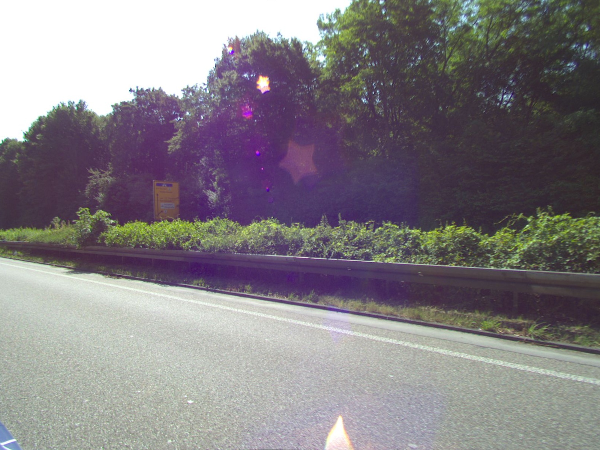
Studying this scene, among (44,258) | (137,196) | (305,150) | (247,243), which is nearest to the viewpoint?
(247,243)

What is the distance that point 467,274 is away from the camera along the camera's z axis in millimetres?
5813

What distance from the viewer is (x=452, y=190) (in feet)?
75.6

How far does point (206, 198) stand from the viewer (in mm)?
39076

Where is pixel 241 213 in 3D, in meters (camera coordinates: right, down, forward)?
(-5.48, -0.98, 34.40)

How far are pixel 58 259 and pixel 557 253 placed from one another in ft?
58.6

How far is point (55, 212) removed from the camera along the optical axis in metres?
60.2

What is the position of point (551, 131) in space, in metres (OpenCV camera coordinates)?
(13.38, -4.87, 20.96)

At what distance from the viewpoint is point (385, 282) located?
7.16 meters

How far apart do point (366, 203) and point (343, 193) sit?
2.54 m

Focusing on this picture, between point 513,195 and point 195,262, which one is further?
point 513,195

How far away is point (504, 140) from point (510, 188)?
5.29 metres

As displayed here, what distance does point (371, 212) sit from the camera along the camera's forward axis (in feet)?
84.7

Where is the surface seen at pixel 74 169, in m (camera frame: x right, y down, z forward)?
(-35.78, -8.51, 57.10)

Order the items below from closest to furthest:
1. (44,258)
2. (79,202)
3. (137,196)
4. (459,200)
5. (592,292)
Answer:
(592,292)
(44,258)
(459,200)
(137,196)
(79,202)

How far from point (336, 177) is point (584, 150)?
15.6 metres

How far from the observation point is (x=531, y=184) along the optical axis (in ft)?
66.5

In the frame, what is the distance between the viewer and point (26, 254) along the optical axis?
19504mm

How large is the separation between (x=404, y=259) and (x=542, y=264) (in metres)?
2.03

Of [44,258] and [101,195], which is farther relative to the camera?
[101,195]

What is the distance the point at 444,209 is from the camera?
75.1 feet

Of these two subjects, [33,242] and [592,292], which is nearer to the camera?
[592,292]

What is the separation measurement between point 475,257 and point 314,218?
22.1 metres
